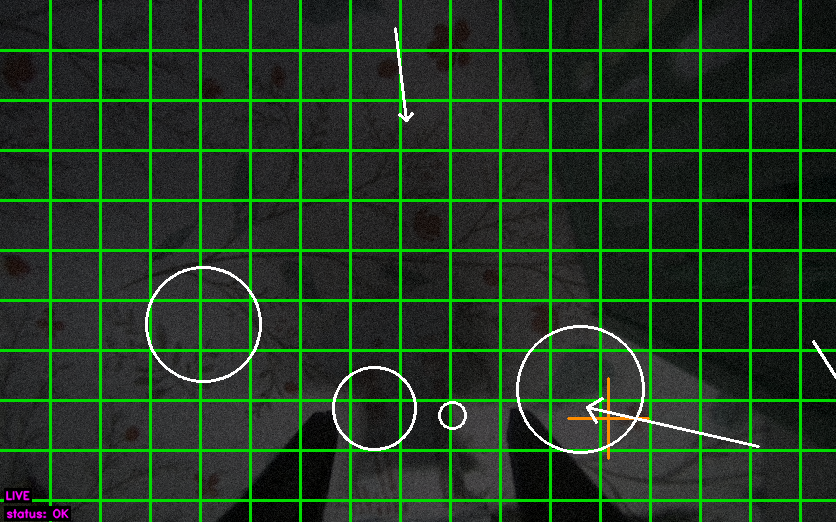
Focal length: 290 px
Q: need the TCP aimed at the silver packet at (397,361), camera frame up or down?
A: Up.
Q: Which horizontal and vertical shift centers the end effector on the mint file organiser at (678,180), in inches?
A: Right 2.1 in, up 2.9 in.
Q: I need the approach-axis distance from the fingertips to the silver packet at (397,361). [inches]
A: Roughly 0.3 in.
